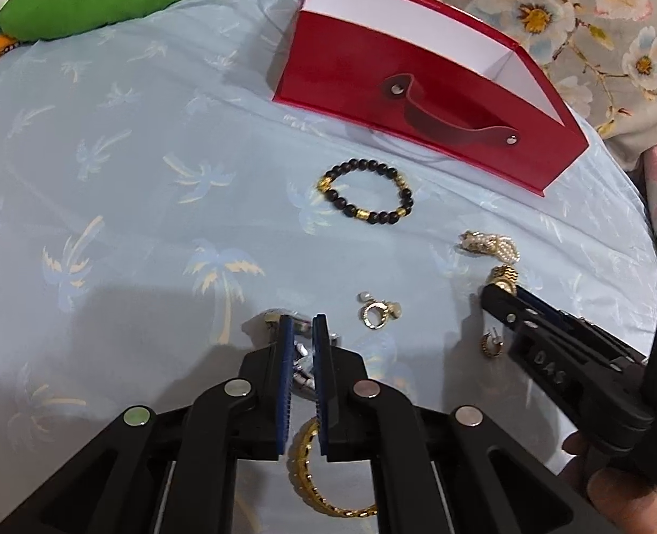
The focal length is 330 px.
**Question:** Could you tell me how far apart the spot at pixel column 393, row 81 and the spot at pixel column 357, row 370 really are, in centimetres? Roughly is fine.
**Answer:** 24 centimetres

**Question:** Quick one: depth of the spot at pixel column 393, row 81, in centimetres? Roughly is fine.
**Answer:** 24 centimetres

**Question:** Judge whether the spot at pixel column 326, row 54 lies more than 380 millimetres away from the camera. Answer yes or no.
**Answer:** no

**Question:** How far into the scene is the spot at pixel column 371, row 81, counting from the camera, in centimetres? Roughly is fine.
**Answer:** 24 centimetres

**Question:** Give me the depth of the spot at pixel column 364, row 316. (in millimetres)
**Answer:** 179 millimetres

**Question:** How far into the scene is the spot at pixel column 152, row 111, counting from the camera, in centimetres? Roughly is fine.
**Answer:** 21 centimetres

